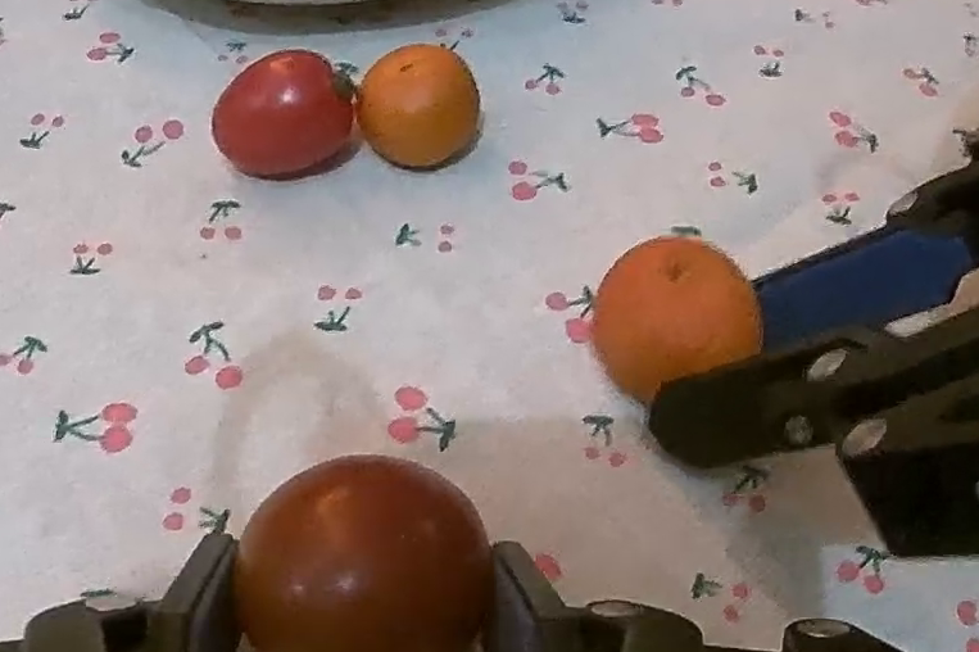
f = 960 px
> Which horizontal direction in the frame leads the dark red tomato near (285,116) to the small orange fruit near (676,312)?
right
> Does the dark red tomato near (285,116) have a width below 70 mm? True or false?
True
